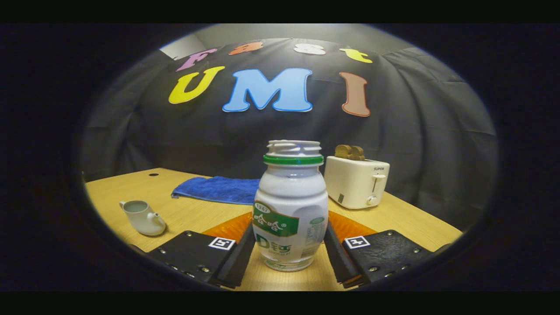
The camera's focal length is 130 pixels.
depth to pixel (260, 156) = 0.50 m
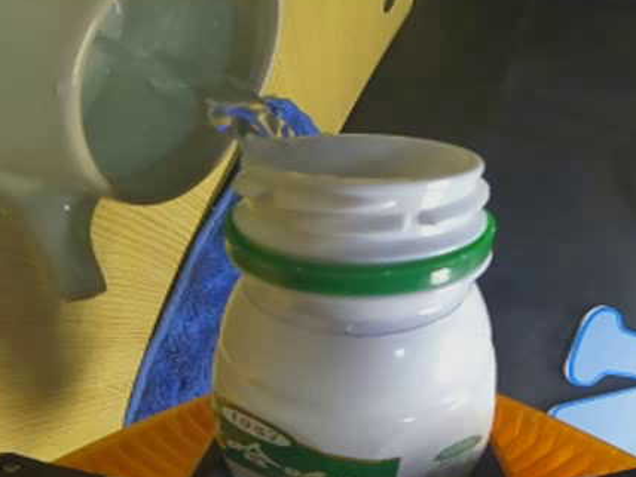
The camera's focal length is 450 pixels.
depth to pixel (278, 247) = 0.07 m
